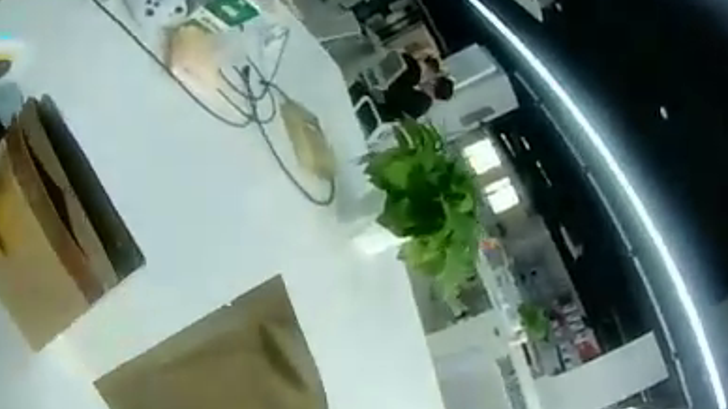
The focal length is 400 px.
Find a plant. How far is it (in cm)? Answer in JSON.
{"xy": [428, 184], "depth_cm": 77.8}
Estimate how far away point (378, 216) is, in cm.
87.0
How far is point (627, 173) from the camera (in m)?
3.362
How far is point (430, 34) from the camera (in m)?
5.238
